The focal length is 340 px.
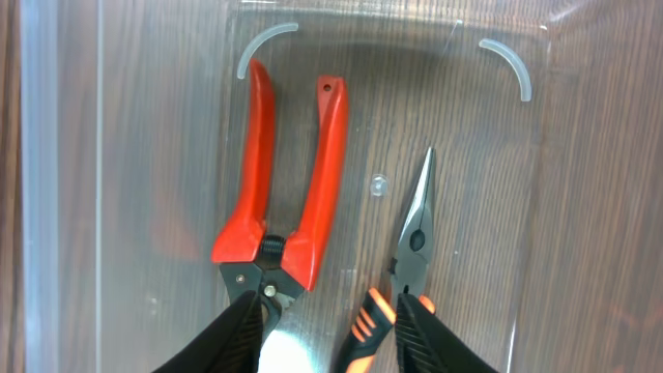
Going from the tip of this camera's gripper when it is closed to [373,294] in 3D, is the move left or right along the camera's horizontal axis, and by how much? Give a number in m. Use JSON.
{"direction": "right", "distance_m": 0.023}

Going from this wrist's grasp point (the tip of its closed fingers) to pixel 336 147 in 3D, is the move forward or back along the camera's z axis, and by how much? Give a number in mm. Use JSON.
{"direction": "forward", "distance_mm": 56}

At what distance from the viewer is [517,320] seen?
18.4cm

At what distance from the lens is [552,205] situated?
0.177 meters

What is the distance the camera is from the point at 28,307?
0.563ft

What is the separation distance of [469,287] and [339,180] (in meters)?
0.095

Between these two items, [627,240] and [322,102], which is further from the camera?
[627,240]

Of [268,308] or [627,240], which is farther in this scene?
[627,240]

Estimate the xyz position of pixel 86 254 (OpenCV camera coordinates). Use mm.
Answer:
(-123, 35, 170)

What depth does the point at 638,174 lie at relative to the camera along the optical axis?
177mm

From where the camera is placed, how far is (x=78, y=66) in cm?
15.9

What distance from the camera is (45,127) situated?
0.531ft

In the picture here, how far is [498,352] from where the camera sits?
0.608ft

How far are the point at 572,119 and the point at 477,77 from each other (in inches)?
2.19

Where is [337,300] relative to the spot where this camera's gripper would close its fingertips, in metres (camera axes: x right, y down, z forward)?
(0.005, 0.026, 0.083)

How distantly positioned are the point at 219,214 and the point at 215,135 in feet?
0.131

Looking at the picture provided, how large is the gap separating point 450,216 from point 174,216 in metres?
0.141

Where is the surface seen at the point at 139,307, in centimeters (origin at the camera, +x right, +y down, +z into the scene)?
(-9.9, 6.3, 17.4)

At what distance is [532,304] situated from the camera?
18.3 cm

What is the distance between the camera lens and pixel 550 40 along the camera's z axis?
6.59 inches

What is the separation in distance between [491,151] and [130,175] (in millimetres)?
183

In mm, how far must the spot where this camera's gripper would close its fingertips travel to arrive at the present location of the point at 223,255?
76

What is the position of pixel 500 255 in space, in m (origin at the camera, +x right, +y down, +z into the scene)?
(0.092, 0.037, 0.179)

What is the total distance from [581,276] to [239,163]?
19.3cm
